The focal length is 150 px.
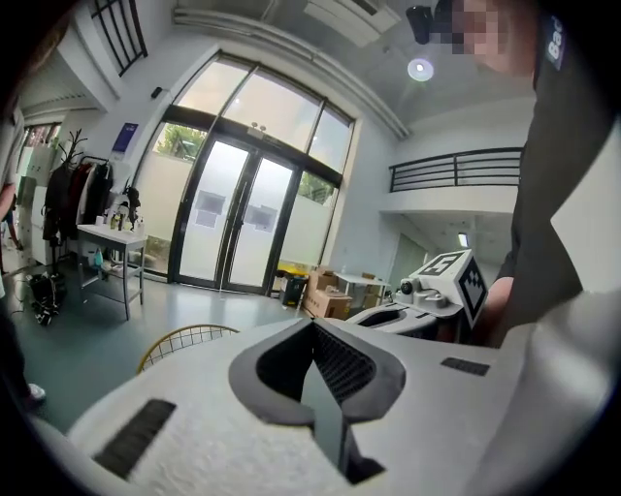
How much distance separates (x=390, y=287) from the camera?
4196 mm

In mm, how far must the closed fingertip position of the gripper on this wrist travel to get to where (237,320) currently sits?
1926

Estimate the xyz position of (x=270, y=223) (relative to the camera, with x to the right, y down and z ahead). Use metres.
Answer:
(-0.699, -0.420, 2.421)

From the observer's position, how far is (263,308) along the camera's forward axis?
2.084 metres

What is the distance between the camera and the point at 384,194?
10.725 feet

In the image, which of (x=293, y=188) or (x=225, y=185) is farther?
(x=293, y=188)

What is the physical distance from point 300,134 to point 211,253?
2678 millimetres

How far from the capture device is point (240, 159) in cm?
199.7

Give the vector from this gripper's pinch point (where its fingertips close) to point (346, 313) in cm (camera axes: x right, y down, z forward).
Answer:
(55.6, 99.1, 206.9)

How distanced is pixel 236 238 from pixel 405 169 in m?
4.082

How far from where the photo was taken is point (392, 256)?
3.875 meters

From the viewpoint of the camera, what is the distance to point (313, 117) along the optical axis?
97.65 inches

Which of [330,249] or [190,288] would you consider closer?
[190,288]

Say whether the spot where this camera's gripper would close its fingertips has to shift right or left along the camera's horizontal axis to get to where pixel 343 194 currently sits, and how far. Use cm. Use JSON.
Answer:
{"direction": "right", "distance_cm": 62.7}

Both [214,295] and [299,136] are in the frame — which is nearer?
[214,295]

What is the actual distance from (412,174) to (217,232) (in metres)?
4.206

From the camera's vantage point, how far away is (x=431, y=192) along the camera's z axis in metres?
2.265

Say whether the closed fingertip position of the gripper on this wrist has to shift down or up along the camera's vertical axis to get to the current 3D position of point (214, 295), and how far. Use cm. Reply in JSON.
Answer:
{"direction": "down", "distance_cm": 67.1}

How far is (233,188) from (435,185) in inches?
150.87

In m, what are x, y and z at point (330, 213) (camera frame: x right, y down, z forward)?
(0.391, -0.709, 2.955)

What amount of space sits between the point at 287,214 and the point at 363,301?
8.356ft

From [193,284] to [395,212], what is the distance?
417.2 centimetres

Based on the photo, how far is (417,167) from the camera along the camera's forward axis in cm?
276.8

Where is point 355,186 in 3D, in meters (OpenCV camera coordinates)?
(0.915, -1.277, 2.835)

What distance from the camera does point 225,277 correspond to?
7.064ft
